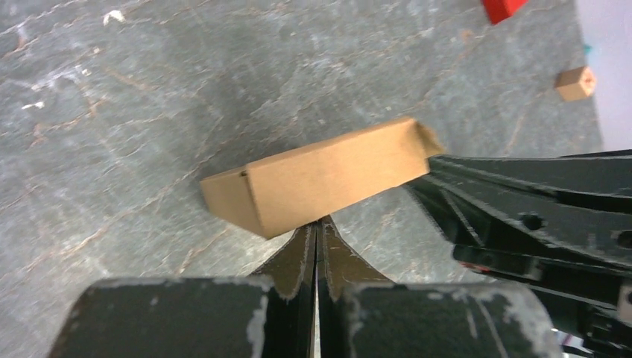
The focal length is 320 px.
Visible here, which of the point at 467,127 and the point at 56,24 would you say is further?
the point at 467,127

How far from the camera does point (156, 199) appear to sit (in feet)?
0.70

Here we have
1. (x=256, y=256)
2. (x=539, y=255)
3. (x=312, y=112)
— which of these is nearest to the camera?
(x=539, y=255)

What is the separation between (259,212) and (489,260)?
0.14m

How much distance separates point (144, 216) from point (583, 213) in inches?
9.52

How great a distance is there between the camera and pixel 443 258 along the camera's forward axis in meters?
0.34

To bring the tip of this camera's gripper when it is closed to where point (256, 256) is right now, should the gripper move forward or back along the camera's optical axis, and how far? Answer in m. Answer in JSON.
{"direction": "forward", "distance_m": 0.096}

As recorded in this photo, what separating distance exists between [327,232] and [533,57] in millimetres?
445

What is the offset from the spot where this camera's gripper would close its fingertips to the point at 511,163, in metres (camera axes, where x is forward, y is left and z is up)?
(0.011, -0.097, 0.027)

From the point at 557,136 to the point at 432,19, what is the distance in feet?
0.84

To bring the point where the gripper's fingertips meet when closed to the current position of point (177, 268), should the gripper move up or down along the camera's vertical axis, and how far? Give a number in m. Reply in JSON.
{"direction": "down", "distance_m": 0.042}

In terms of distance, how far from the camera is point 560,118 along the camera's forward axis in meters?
0.44

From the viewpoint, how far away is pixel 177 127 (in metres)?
0.22

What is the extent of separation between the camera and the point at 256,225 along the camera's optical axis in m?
0.12

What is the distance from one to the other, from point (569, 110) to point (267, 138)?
0.45m

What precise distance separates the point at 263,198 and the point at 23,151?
0.17m

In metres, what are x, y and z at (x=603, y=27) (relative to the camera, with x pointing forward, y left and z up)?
(0.479, -0.423, 0.227)

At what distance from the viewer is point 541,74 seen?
423 mm

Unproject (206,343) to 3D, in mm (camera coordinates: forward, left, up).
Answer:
(30, 11, -15)

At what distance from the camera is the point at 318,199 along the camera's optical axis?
0.409 feet

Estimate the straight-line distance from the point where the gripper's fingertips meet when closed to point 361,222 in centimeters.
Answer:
14.6

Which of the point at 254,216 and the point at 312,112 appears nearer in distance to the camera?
the point at 254,216

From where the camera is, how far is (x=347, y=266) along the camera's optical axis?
8.5 cm

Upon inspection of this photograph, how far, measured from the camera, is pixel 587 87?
0.42 meters

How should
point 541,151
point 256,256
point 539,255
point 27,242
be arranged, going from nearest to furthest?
point 539,255
point 27,242
point 256,256
point 541,151

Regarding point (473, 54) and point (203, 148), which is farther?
point (473, 54)

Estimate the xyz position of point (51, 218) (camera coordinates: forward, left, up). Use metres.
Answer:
(0.188, 0.160, -0.023)
